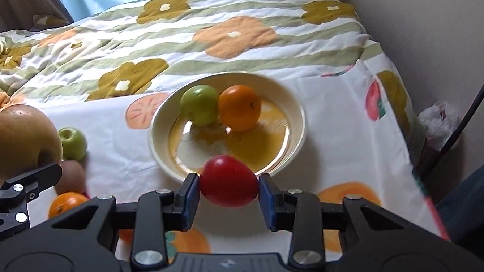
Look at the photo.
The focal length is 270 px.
<question>If the screen darkens row by row starting at the top, which of the red tomato seen at (228, 183) or the green apple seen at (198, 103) goes dark first?</question>
<answer>the green apple</answer>
<question>Scanned at equal distance, which of the green apple or the red tomato seen at (228, 183) would fill more pixels of a time-of-flight sensor's image?</question>
<answer>the green apple</answer>
<question>Should a claim that the red tomato seen at (228, 183) takes up more space than the orange seen at (238, 103) be corrected?</question>
<answer>yes</answer>
<question>If a grayscale depth render shows close things white and distant things black, which would be whiter, the red tomato seen at (228, 183) or the green apple?</question>
<answer>the red tomato</answer>
